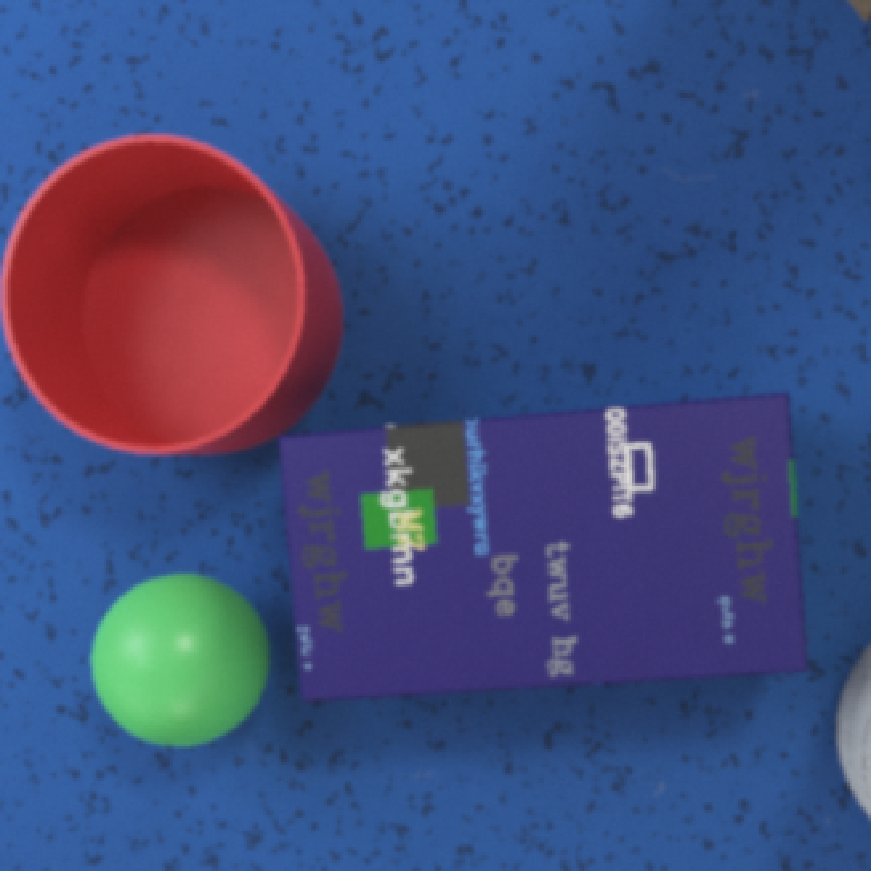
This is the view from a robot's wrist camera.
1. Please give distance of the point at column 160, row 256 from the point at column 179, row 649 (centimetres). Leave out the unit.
10.6
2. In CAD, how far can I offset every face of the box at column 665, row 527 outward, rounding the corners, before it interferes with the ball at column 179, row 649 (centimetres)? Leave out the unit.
1.4
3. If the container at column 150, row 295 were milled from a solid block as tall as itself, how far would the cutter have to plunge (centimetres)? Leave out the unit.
3.6
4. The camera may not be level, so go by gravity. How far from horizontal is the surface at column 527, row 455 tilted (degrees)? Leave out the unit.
0
